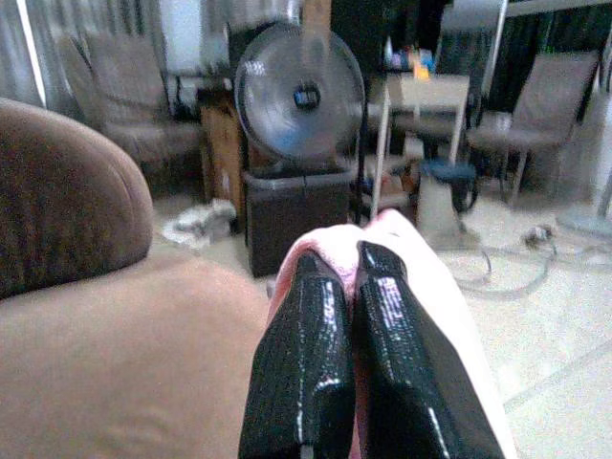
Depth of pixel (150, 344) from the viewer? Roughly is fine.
Somewhere near 46 centimetres.
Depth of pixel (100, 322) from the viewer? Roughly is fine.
Somewhere near 51 centimetres.
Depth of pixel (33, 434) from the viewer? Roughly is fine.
Somewhere near 35 centimetres.
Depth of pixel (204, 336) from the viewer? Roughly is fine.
Somewhere near 49 centimetres.
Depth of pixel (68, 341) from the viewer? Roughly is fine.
Somewhere near 47 centimetres.
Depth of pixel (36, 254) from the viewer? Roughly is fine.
Somewhere near 61 centimetres.
